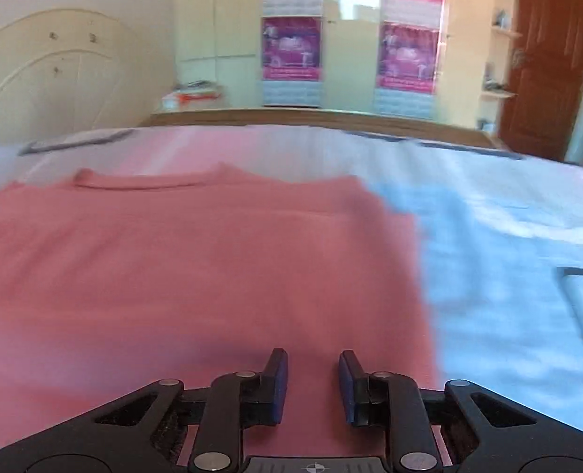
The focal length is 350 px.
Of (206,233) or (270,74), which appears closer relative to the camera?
(206,233)

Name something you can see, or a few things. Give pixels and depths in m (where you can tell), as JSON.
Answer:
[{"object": "curved cream headboard", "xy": [34, 82]}, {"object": "brown wooden door", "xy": [551, 54], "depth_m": 1.937}, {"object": "shirt", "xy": [175, 279], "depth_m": 0.195}]

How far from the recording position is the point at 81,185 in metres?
0.327

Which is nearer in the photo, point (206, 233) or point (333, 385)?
point (333, 385)

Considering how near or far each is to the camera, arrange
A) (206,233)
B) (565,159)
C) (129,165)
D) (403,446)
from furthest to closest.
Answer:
(565,159)
(129,165)
(206,233)
(403,446)

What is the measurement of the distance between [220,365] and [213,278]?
68 mm

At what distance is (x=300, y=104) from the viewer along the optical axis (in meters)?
2.216

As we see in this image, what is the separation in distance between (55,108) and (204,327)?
4.688ft

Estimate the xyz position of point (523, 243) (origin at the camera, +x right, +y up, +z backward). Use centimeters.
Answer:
(18.2, -0.1, -23.2)

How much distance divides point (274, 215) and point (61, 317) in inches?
5.78

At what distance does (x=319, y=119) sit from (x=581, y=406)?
1.689 metres

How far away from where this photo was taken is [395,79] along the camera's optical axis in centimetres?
202.7

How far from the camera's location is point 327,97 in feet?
7.107

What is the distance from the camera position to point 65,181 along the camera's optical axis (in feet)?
1.112

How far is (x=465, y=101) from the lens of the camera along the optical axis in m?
2.021

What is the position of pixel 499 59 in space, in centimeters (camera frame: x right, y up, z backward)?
(154.1, 142.2, -208.3)

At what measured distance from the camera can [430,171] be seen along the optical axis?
0.329 meters

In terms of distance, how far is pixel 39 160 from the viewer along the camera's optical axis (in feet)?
1.387
